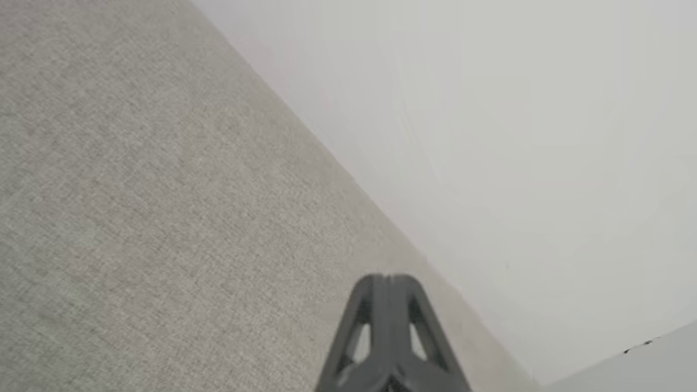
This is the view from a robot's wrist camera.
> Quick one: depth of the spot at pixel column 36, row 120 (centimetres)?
I'd estimate 23.4 centimetres.
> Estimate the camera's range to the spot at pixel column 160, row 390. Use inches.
I'd say 8.2 inches.
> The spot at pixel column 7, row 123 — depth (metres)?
The spot at pixel column 7, row 123 sits about 0.223 metres away.
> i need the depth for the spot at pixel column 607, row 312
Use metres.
The depth is 0.783 metres.
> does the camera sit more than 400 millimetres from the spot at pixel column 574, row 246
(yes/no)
yes
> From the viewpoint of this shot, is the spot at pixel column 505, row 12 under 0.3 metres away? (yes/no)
no
